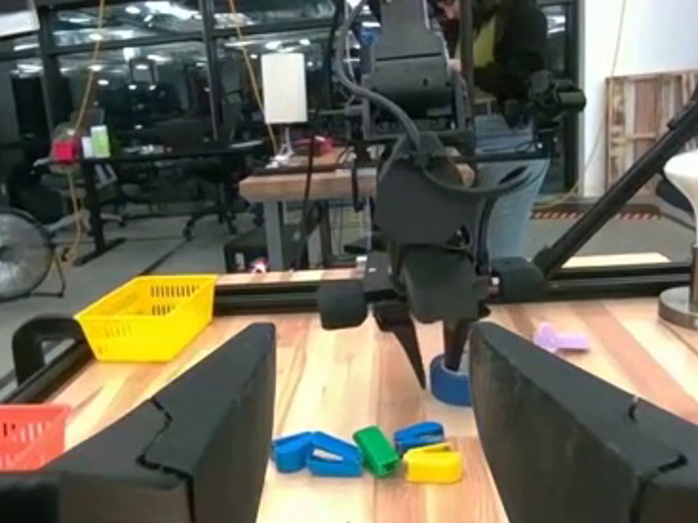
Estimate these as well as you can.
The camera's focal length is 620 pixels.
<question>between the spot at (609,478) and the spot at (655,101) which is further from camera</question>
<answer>Farther: the spot at (655,101)</answer>
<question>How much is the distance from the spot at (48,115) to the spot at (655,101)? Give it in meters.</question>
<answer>Somewhere around 4.62 m.</answer>
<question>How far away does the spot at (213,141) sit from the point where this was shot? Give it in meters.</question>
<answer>It's about 3.97 m away.</answer>
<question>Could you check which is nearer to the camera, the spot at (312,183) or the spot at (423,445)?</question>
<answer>The spot at (423,445) sits closer.</answer>
